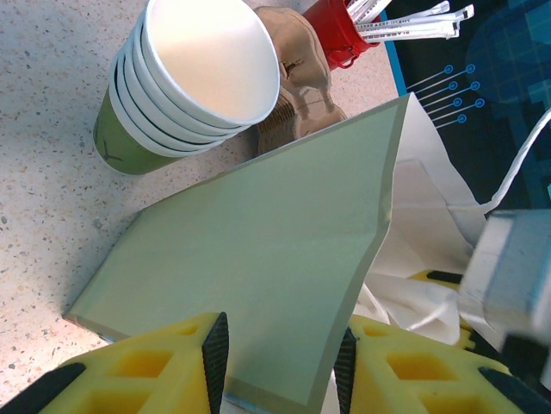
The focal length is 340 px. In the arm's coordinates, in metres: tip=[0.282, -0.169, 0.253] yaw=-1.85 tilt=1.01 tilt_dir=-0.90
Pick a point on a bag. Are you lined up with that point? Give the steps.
Bag: pixel (259, 260)
Going straight down, the gripper lands at: (280, 329)
Gap right in the picture ~ 0.006 m, after correcting for the viewing angle (in raw pixels, the point is left of the landing spot)
Gap up in the picture ~ 0.022 m
Picture right, in the arm's axes = (cos(yaw), sin(yaw)) = (cos(-1.85), sin(-1.85)) = (-0.276, -0.961)
Picture up, in the arm's axes = (-sin(yaw), cos(yaw)) = (0.961, -0.276)
Move = gap right * picture right + gap up * picture up = 0.006 * (-0.276, -0.961) + 0.022 * (0.961, -0.276) = (0.019, -0.012) m
Target = tip + move = (0.282, -0.169) + (0.019, -0.012) = (0.301, -0.181) m
Length of the move = sqrt(0.019**2 + (-0.012)**2) = 0.022 m
Lined up (within 0.02 m)? 0.022 >= 0.02, so no
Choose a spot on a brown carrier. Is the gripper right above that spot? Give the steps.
Brown carrier: pixel (297, 78)
Going straight down, the gripper lands at: (280, 329)
Gap right in the picture ~ 0.176 m
Gap up in the picture ~ 0.267 m
Picture right, in the arm's axes = (cos(yaw), sin(yaw)) = (cos(-1.85), sin(-1.85)) = (-0.276, -0.961)
Picture up, in the arm's axes = (-sin(yaw), cos(yaw)) = (0.961, -0.276)
Move = gap right * picture right + gap up * picture up = 0.176 * (-0.276, -0.961) + 0.267 * (0.961, -0.276) = (0.208, -0.243) m
Target = tip + move = (0.282, -0.169) + (0.208, -0.243) = (0.490, -0.412) m
Length of the move = sqrt(0.208**2 + (-0.243)**2) = 0.320 m
Lined up (within 0.02 m)? 0.320 >= 0.02, so no
